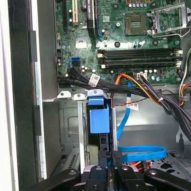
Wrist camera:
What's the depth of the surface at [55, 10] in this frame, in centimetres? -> ~31.4 centimetres
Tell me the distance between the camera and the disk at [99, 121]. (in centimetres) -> ~17.2 centimetres
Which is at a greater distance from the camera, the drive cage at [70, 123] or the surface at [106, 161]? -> the drive cage at [70, 123]
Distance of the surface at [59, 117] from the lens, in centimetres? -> ~32.8 centimetres
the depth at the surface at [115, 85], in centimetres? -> ~24.4 centimetres
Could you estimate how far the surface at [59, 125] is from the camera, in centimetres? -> ~32.8 centimetres
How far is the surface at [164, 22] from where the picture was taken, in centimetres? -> ~30.7 centimetres
